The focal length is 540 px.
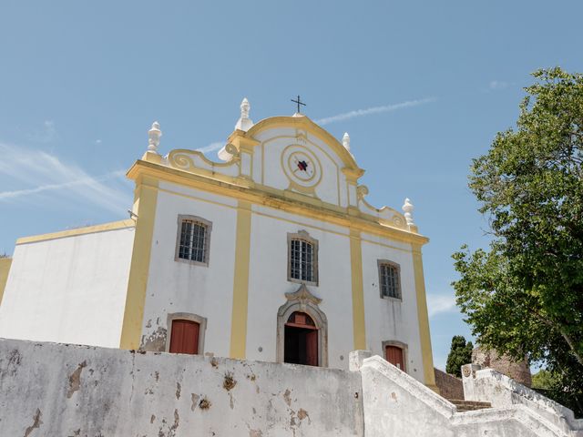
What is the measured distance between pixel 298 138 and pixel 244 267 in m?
5.38

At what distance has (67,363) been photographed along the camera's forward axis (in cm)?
746

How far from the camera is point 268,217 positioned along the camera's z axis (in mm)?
16219

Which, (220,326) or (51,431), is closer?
(51,431)

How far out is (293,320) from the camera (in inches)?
608

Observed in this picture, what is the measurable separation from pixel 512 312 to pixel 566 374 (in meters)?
4.44

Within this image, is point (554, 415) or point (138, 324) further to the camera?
point (138, 324)

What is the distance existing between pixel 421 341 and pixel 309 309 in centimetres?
450

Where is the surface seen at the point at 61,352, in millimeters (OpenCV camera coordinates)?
(-3192, 1865, 7465)

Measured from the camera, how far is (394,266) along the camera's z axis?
60.3ft

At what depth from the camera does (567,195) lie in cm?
1167

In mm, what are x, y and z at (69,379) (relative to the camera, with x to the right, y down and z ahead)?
(-3049, 2210, 7395)

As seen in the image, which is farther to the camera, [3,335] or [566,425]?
[3,335]

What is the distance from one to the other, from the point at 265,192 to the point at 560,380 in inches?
409

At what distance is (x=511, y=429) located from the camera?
309 inches

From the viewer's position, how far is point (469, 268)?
1298cm

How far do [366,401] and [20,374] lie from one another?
19.1 ft

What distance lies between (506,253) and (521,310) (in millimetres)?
1350

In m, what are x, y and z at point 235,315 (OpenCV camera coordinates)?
(-1.49, 2.59, 14.34)

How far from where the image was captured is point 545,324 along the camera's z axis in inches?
496

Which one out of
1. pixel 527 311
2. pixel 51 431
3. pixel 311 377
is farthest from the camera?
pixel 527 311

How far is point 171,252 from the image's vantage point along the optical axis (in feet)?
46.2

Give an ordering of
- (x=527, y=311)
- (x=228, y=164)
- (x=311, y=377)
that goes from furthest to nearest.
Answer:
1. (x=228, y=164)
2. (x=527, y=311)
3. (x=311, y=377)
